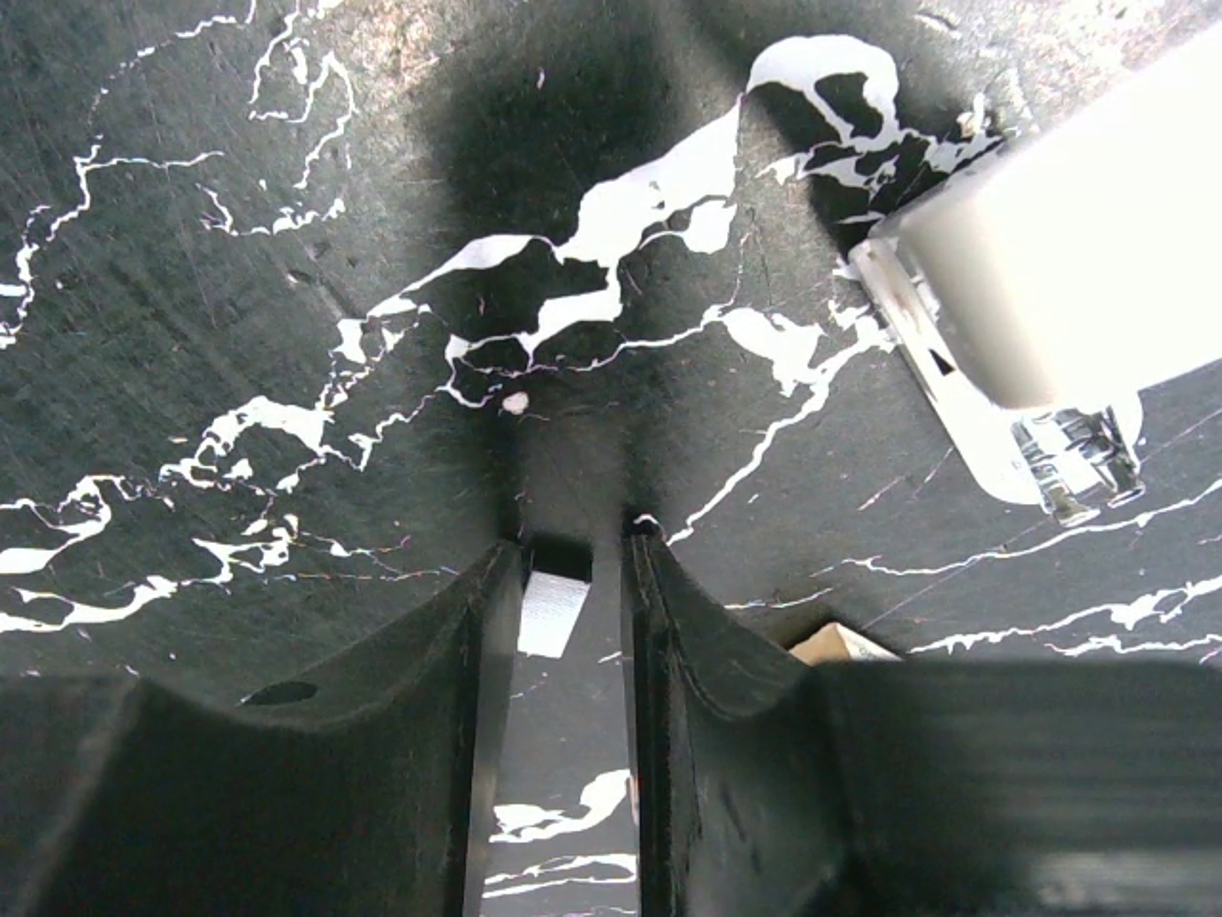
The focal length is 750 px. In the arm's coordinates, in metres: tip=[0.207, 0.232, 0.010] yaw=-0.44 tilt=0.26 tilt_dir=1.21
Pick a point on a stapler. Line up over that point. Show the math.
Stapler: at (1045, 287)
Where the gripper would land: (571, 547)
Gap right in the image ~ 0.032 m
Gap up in the image ~ 0.085 m
Image right, in the arm's axes = (cos(yaw), sin(yaw)) = (cos(-0.44), sin(-0.44)) = (0.905, -0.426)
Image up, in the arm's axes = (-sin(yaw), cos(yaw)) = (0.426, 0.905)
Move = gap right * image right + gap up * image up = 0.032 * (0.905, -0.426) + 0.085 * (0.426, 0.905) = (0.065, 0.063) m
Target = tip + move = (0.207, 0.232) + (0.065, 0.063) = (0.272, 0.295) m
Distance to move = sqrt(0.065**2 + 0.063**2) = 0.091 m
Lined up already (within 0.02 m)? 0.091 >= 0.02, so no
